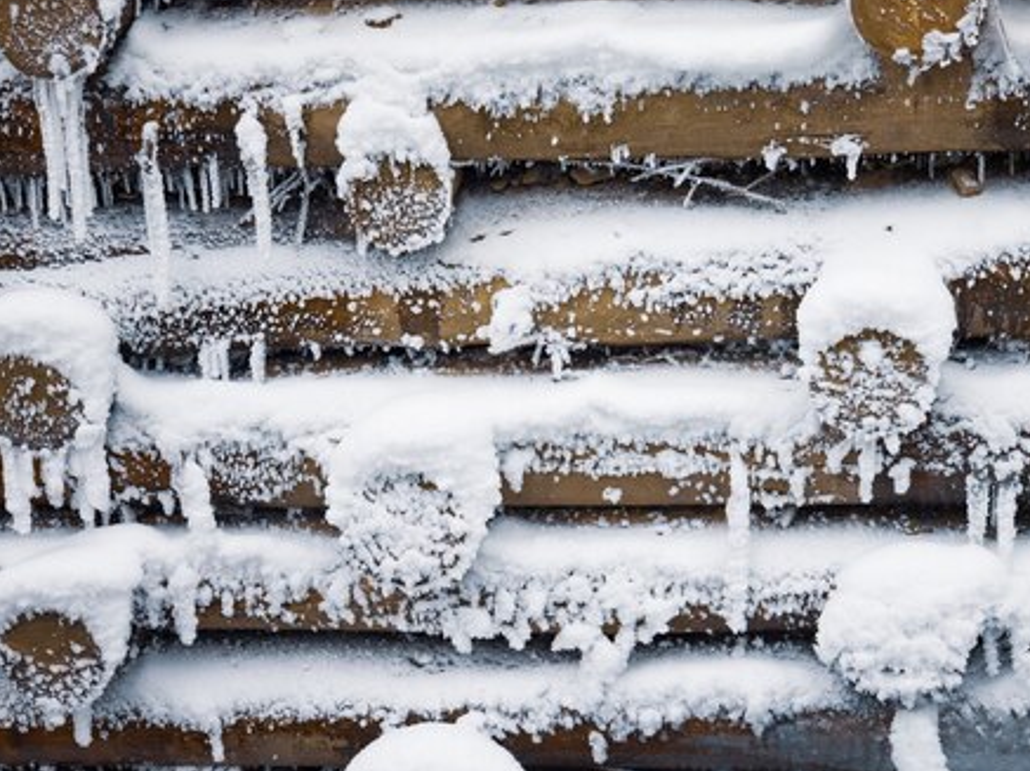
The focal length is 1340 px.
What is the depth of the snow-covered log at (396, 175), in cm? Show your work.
Edges: (393, 99), (393, 256)
Real size: about 33.8 cm
Size in the image = 256 - 99 = 157 px
Depth = focal length * real size / size in the image = 1340 * 33.8 / 157 = 288.5 cm
